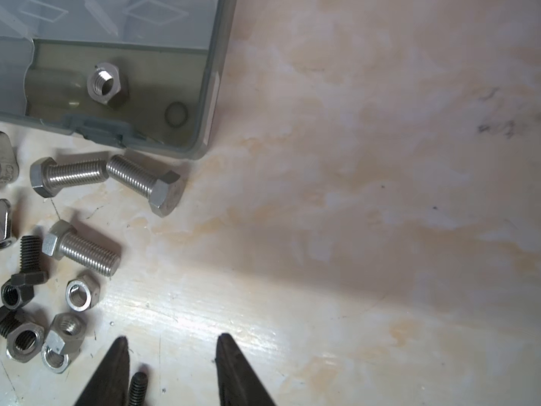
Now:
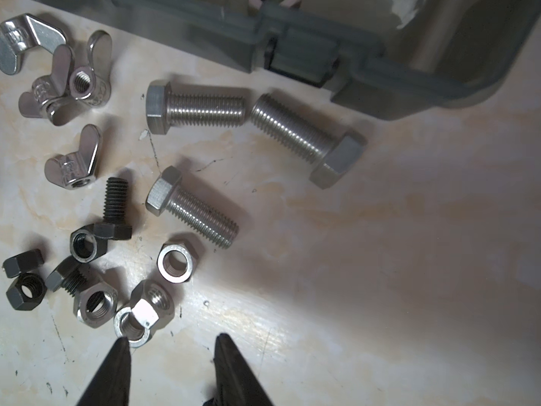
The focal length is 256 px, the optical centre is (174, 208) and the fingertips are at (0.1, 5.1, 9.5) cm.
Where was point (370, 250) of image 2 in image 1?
[214, 255]
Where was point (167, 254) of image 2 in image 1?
[72, 289]
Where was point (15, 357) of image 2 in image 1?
out of view
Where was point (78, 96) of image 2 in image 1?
out of view
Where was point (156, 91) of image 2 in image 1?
[36, 169]
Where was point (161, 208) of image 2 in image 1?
[55, 253]
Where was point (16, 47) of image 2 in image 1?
out of view
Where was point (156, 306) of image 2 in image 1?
[65, 333]
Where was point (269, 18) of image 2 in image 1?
[75, 118]
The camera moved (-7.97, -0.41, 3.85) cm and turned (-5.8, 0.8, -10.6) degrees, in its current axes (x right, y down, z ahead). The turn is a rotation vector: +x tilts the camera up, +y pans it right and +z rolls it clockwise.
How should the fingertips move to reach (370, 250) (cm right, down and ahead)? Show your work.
Same point in image 1: (214, 255)
Lens distortion: small
Corrected for the turn = (214, 255) rotated by (5.8, -0.8, 10.6) degrees = (203, 235)
Shift in x = 203 − 370 = -167 px
Pixels from centre = 203 − 174 = 29 px
Depth = (focal length × move right − pixels from centre × move ahead) ÷ shift = (256 × (-7.97) − 29 × 3.85) ÷ (-167) = (-2040.32 − 111.65) ÷ (-167) = -2151.97 ÷ (-167) = 12.9 cm
Right of the camera = (x − centre x) × depth ÷ focal length = (370 − 174) × 12.9 ÷ 256 = 9.9 cm
Down from the camera = (y − centre y) × depth ÷ focal length = (250 − 208) × 12.9 ÷ 256 = 2.1 cm
Offset = (right, down, depth) − fingertips = (9.9, 2.1, 12.9) − (0.1, 5.1, 9.5) = (9.8, -3.0, 3.4) cm
Between the fingers? no
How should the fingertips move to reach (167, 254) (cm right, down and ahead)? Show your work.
Same point in image 1: (72, 289)
Lens distortion: small
Corrected for the turn = (72, 289) rotated by (5.8, -0.8, 10.6) degrees = (60, 242)
Shift in x = 60 − 167 = -107 px
Pixels from centre = 60 − 174 = -114 px
Depth = (focal length × move right − pixels from centre × move ahead) ÷ shift = (256 × (-7.97) − (-114) × 3.85) ÷ (-107) = (-2040.32 − (-438.9)) ÷ (-107) = -1601.42 ÷ (-107) = 15.0 cm
Right of the camera ≈ -0.4 cm
Down from the camera ≈ 2.5 cm
Offset = (right, down, depth) − fingertips = (-0.4, 2.5, 15.0) − (0.1, 5.1, 9.5) = (-0.5, -2.6, 5.5) cm
Between the fingers? no
